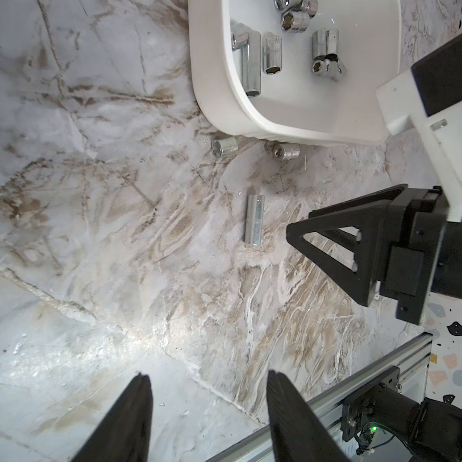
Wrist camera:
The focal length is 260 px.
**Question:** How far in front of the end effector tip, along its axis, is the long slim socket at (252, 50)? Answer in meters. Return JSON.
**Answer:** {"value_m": 0.222}

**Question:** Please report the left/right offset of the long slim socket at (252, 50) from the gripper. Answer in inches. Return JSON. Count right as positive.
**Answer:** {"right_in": 1.5}

